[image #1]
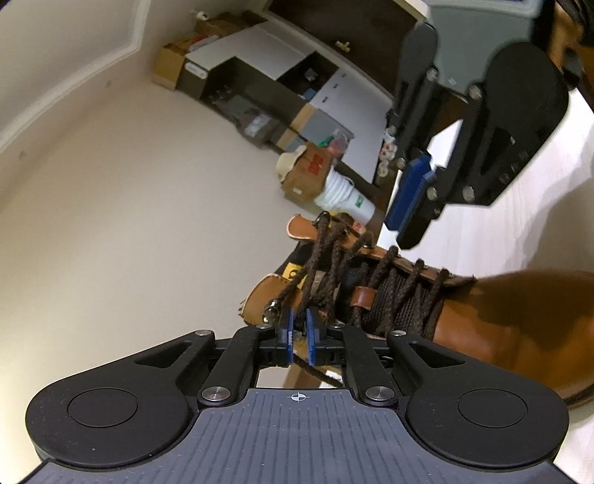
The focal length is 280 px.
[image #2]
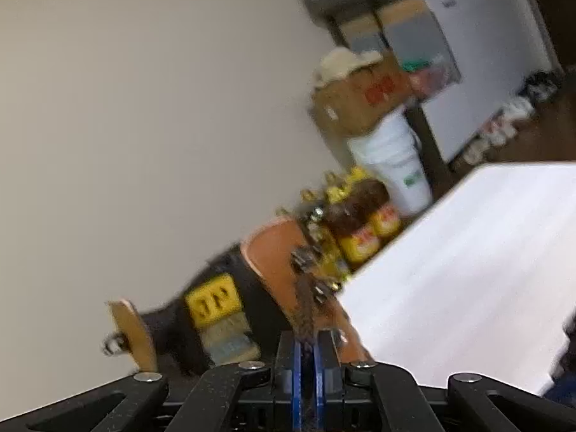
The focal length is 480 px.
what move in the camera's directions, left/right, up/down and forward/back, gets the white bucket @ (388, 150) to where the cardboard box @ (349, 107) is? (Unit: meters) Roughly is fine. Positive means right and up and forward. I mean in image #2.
[-0.18, 0.18, -0.06]
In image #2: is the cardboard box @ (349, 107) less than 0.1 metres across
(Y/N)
N
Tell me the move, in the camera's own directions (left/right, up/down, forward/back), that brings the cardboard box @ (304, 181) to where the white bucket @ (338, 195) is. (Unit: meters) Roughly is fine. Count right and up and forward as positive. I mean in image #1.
[0.27, -0.09, 0.06]
